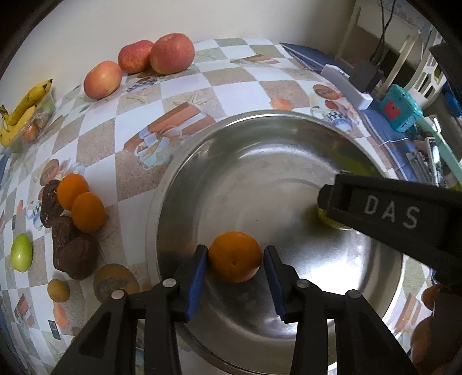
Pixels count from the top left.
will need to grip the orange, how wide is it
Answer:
3.6 centimetres.
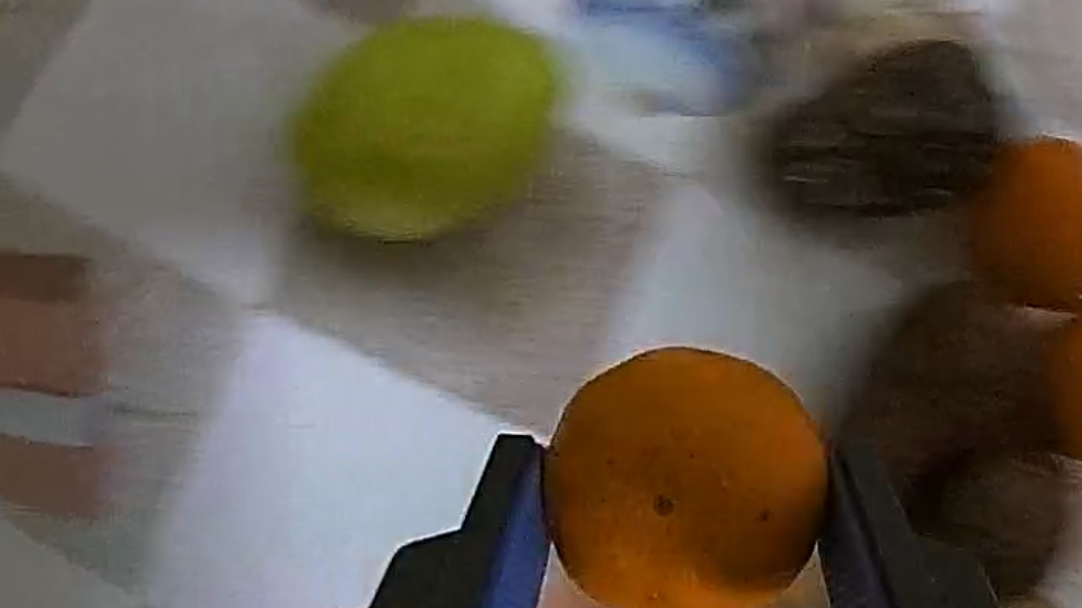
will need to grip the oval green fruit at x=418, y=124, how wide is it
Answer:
4.7 centimetres.
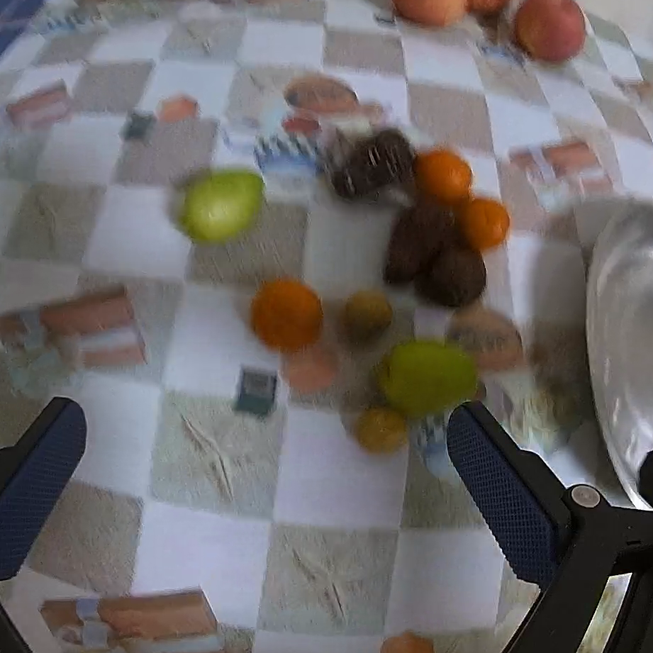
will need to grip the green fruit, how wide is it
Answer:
4.3 centimetres.
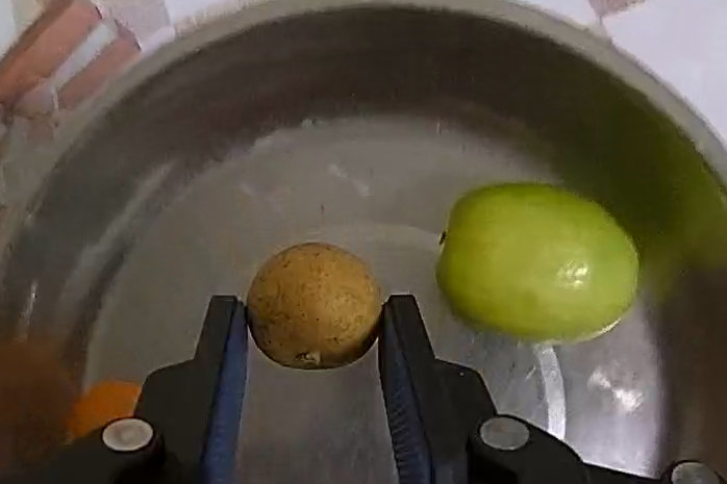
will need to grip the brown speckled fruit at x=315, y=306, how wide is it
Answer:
2.6 centimetres.
